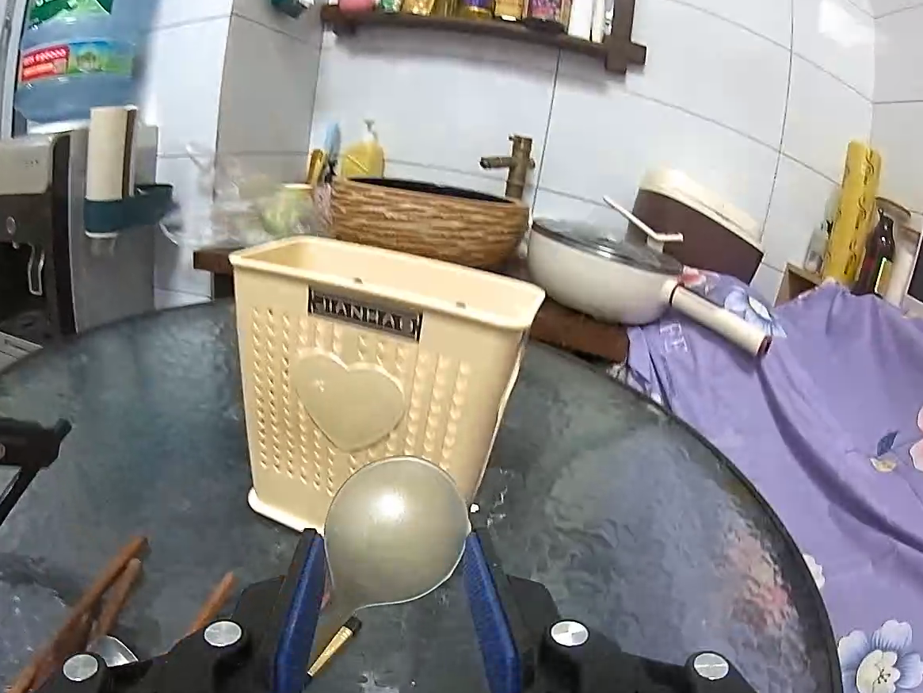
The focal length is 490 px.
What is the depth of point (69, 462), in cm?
30.1
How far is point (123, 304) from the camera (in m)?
0.905
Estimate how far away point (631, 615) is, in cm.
25.0
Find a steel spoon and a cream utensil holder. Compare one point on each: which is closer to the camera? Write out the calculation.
Steel spoon: at (394, 530), depth ~ 12.9 cm
Cream utensil holder: at (377, 380), depth ~ 21.3 cm
Comparison: 12.9 < 21.3
Closer: steel spoon
